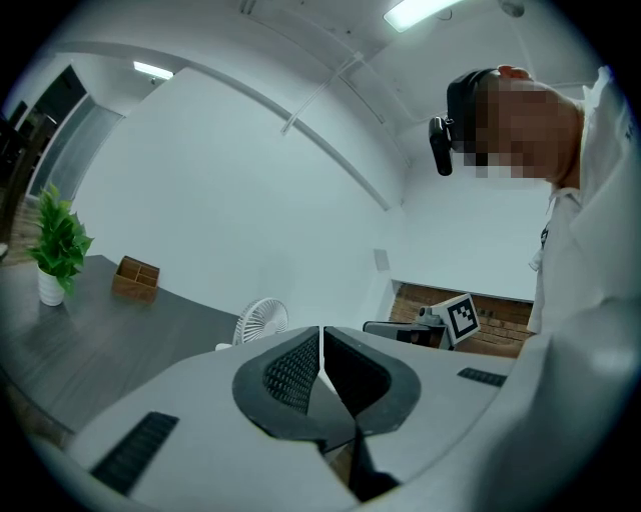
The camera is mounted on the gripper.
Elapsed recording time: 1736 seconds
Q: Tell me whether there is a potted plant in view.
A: Yes, there is.
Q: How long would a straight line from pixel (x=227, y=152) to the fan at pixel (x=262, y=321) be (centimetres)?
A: 98.0
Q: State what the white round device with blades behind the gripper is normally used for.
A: Blowing air to cool people
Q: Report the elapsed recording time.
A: The elapsed recording time is 1736 seconds.
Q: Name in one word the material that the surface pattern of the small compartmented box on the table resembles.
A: Wood
